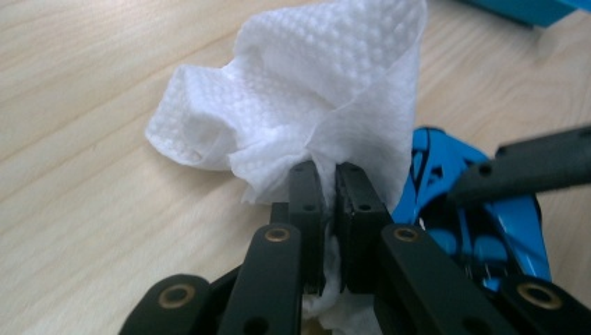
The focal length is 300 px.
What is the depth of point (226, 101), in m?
0.099
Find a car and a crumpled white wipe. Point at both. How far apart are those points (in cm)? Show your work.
Car: at (476, 225), depth ≈ 10.3 cm
Crumpled white wipe: at (314, 91), depth ≈ 9.6 cm
Difference across the image ≈ 7.1 cm
Depth difference = 10.3 - 9.6 = 0.7 cm
Total distance = √(difference across the image² + depth difference²) = √(7.1² + 0.7²) = 7.1 cm
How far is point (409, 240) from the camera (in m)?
0.061
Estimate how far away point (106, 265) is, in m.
0.092
